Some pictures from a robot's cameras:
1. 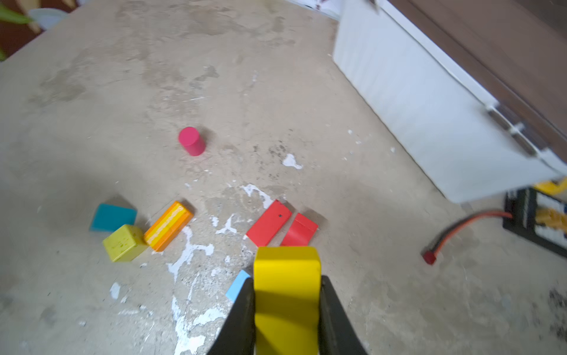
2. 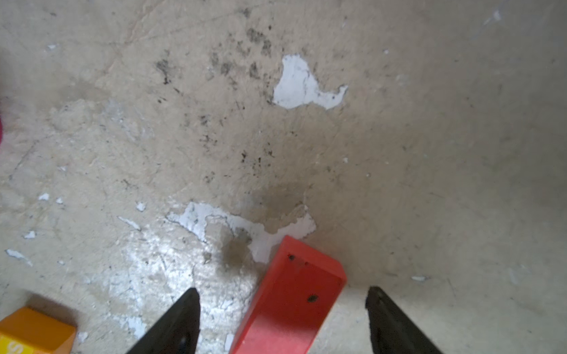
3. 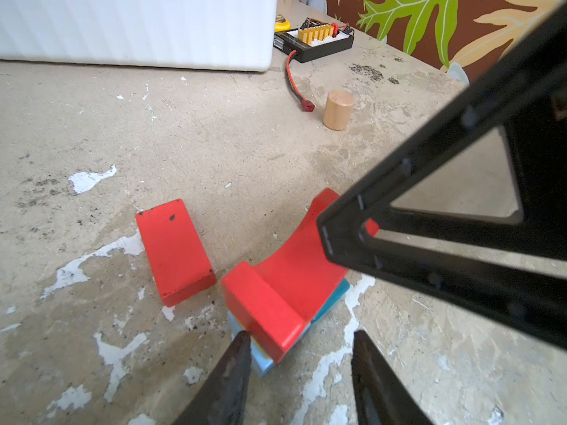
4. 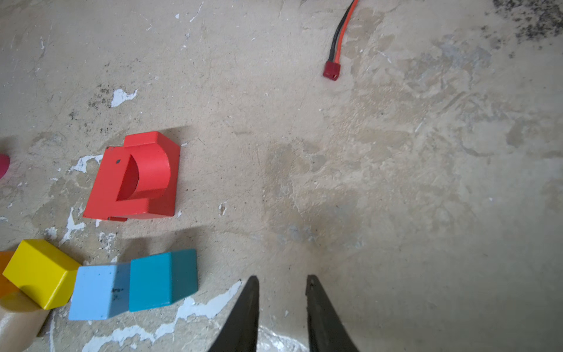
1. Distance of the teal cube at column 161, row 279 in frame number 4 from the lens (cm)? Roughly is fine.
12 cm
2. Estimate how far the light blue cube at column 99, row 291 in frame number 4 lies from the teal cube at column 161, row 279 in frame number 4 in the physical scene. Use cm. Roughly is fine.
4 cm
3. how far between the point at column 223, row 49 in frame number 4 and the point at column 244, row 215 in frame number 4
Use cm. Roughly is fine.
16 cm
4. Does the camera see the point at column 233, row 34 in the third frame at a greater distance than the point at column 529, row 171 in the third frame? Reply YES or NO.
YES
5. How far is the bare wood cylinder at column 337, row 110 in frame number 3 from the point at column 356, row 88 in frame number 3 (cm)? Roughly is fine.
12 cm
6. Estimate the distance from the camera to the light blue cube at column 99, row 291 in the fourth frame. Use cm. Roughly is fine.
13 cm
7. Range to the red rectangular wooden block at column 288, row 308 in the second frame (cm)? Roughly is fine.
10 cm
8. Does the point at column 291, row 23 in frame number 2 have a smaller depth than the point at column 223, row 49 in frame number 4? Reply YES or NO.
YES
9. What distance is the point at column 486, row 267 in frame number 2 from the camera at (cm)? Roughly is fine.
11 cm
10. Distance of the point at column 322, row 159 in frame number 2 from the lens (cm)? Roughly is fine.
10 cm
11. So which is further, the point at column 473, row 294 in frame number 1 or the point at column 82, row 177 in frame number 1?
the point at column 82, row 177 in frame number 1
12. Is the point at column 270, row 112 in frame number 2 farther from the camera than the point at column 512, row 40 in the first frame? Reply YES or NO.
NO
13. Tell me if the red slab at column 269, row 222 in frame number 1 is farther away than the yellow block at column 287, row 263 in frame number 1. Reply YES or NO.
YES
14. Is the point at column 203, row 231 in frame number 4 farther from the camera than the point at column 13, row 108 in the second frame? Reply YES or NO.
YES
